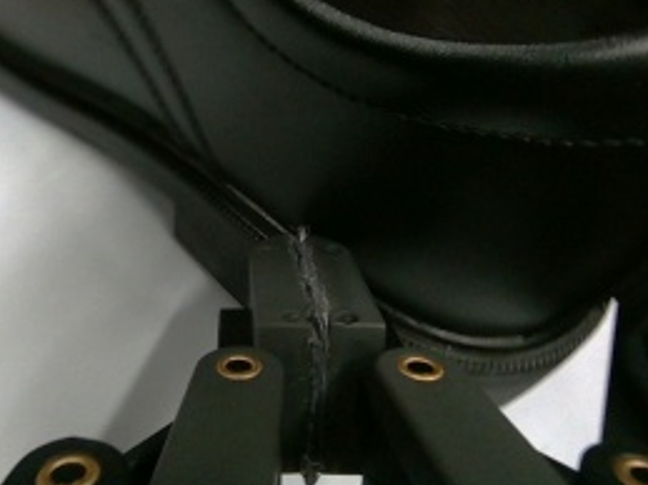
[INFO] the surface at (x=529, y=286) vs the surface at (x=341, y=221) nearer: The surface at (x=341, y=221)
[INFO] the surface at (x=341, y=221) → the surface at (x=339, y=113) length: 2.1 centimeters
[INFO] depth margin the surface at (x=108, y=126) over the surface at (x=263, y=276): 3.7 centimeters
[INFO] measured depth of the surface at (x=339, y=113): 10.2 centimeters
